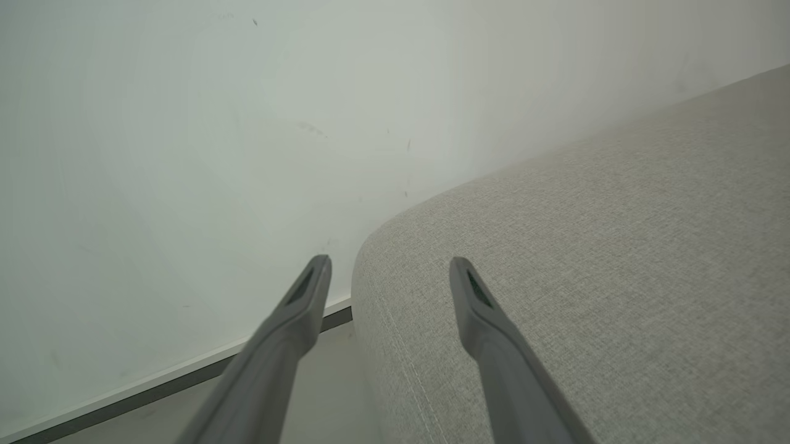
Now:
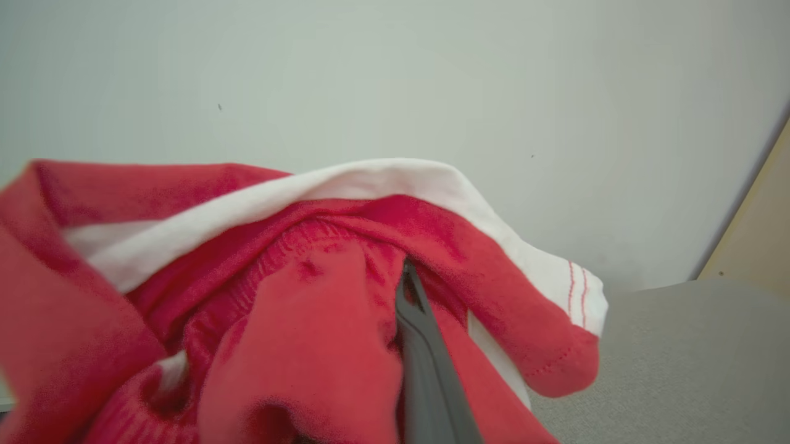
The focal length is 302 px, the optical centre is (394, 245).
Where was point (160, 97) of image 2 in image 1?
[182, 31]
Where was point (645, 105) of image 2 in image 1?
out of view
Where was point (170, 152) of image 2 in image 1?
[205, 85]
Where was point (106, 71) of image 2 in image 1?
[129, 20]
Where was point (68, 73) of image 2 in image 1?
[98, 32]
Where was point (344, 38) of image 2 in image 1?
out of view
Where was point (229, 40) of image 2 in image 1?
out of view
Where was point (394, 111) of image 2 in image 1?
out of view
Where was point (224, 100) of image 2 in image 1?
[237, 16]
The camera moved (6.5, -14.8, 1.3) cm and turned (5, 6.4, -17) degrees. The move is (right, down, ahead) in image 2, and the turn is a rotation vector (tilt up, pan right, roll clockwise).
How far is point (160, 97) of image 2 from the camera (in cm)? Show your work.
Same point in image 1: (182, 31)
Lens distortion: too large to triangulate
Depth ≈ 38.7 cm
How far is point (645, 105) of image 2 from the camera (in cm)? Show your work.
Same point in image 1: out of view, so can't triangulate
Depth ≈ 57.7 cm
